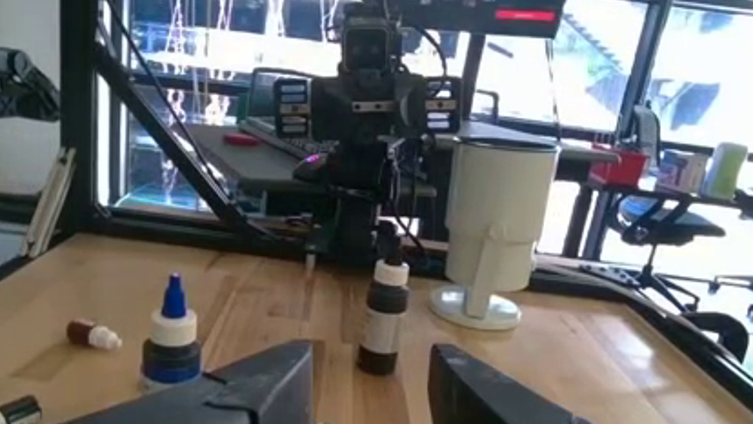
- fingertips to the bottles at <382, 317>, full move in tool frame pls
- right: 3.9 cm / down: 15.7 cm / forward: 35.0 cm
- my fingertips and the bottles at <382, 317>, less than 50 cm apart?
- yep
